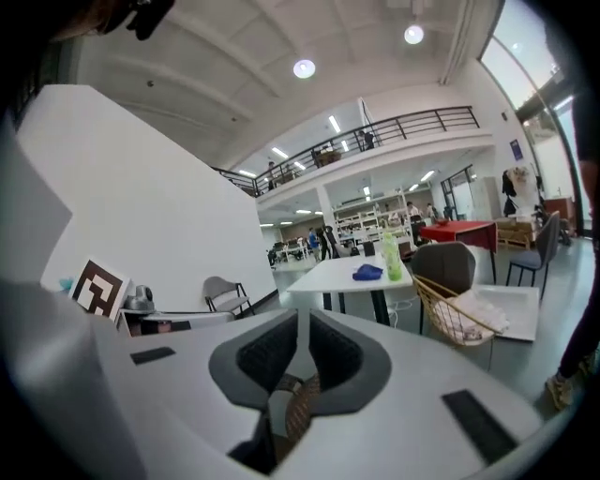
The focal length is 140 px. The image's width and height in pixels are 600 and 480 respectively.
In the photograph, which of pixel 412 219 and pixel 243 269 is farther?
pixel 412 219

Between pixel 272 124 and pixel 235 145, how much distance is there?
1.709 meters

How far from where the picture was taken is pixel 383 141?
297.8cm

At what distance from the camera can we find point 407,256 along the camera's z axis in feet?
9.381

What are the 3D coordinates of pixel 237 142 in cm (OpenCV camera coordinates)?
(-253.8, -374.4, 450.5)

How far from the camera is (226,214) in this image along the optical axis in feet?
6.684

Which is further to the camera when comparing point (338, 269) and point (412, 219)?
point (412, 219)

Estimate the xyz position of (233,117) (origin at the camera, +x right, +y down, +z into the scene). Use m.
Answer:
(-2.355, -4.141, 3.580)

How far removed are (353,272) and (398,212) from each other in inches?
121.15

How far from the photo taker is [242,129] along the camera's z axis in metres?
4.215

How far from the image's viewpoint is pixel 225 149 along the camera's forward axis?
4724 millimetres

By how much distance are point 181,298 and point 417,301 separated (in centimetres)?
269.7

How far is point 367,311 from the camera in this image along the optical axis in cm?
149.4

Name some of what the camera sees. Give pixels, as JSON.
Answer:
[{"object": "chair", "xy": [448, 265]}]

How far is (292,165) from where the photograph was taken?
433.9cm

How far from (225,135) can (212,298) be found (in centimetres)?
570.3

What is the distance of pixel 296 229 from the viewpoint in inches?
269.92

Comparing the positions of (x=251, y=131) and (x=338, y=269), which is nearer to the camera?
(x=338, y=269)
